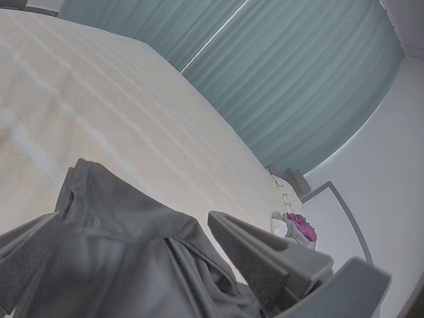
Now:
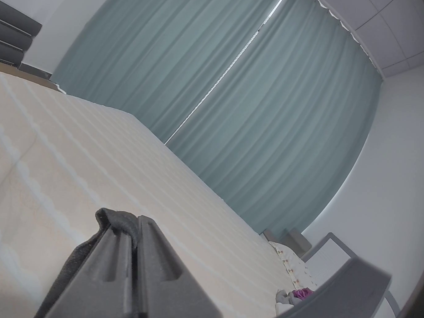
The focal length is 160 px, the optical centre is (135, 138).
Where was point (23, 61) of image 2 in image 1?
[28, 4]
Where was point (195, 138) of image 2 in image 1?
[210, 68]
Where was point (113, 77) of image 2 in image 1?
[124, 8]
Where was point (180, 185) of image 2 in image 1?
[194, 105]
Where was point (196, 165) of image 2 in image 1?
[210, 95]
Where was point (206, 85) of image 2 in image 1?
[223, 16]
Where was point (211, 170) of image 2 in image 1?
[224, 101]
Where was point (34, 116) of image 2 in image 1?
[69, 42]
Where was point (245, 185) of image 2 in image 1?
[255, 119]
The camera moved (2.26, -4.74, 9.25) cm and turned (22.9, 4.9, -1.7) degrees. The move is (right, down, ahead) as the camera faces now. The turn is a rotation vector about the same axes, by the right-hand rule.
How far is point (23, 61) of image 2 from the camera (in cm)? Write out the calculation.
Match in image 1: (28, 4)
Lens distortion: too large to triangulate
Depth by eye ≈ 147.6 cm
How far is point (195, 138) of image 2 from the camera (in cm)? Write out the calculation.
Match in image 1: (210, 68)
Lens distortion: too large to triangulate
Depth by eye ≈ 132.7 cm
